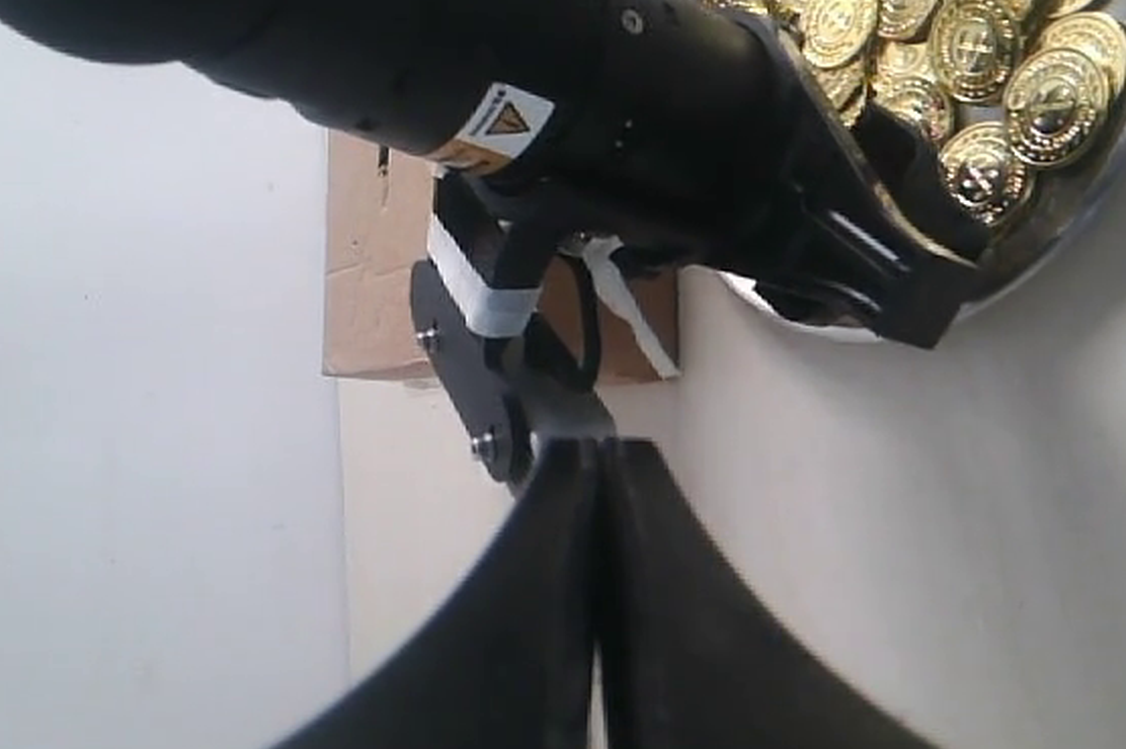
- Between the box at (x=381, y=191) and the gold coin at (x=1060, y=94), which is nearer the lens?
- the gold coin
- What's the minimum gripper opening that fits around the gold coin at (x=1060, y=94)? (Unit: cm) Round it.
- roughly 3 cm
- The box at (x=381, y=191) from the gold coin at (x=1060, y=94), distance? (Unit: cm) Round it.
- roughly 26 cm
